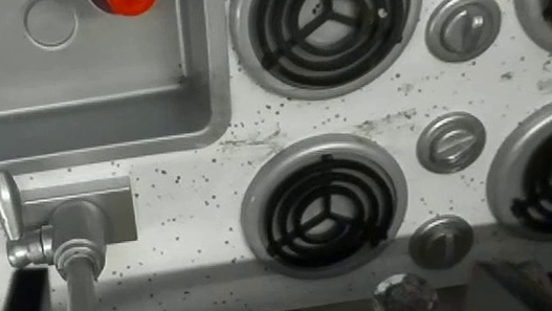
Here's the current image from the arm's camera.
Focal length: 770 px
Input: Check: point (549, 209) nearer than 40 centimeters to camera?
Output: No
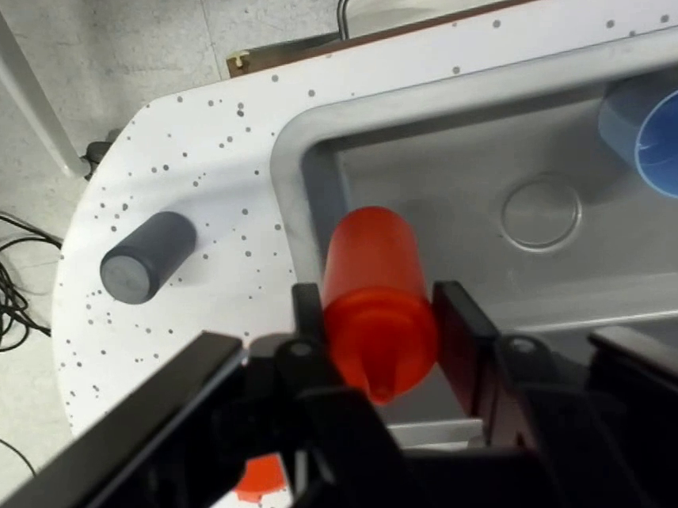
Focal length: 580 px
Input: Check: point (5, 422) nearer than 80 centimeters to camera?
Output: No
